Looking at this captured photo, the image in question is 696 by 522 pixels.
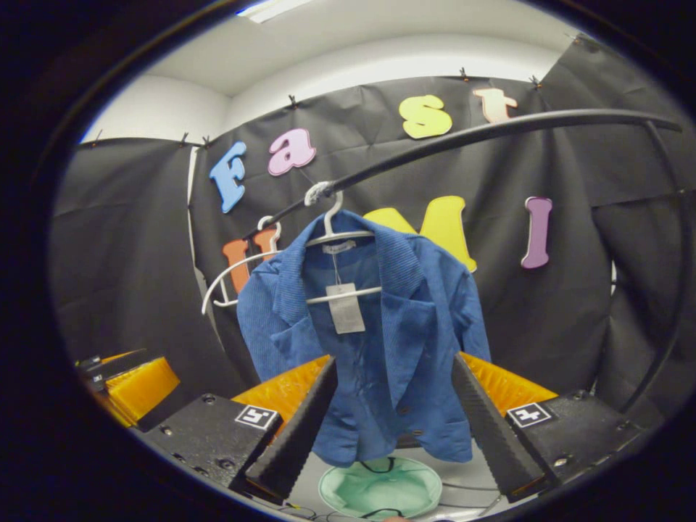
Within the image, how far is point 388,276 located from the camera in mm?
307

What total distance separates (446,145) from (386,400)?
17.34 inches

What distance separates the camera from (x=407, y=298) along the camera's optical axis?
30.9cm

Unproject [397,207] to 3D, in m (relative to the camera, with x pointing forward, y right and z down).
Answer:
(0.737, 0.160, -0.202)

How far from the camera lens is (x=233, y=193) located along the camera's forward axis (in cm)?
87.6

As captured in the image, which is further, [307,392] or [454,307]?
[454,307]

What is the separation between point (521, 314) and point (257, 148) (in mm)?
1339

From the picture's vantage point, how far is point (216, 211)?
2.953 feet

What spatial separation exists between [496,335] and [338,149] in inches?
39.49

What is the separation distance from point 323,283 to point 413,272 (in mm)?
139

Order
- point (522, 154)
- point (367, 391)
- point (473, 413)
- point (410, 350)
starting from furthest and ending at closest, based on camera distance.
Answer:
point (522, 154) > point (367, 391) > point (410, 350) > point (473, 413)

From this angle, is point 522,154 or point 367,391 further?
point 522,154

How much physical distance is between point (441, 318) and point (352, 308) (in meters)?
0.136

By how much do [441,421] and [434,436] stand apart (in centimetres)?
4.9

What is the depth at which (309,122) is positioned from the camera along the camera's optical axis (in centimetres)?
80.8

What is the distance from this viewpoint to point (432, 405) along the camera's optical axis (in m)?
0.306

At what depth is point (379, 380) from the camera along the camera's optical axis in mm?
350

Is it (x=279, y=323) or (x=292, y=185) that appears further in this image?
(x=292, y=185)

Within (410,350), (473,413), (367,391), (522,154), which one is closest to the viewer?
(473,413)

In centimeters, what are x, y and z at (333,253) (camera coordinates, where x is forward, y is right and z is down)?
(34.8, -2.3, -1.3)

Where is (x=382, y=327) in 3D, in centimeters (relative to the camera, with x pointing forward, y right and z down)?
(35.1, 5.2, 12.0)

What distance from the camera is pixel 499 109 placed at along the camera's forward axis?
2.039 ft

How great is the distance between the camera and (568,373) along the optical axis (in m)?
0.599
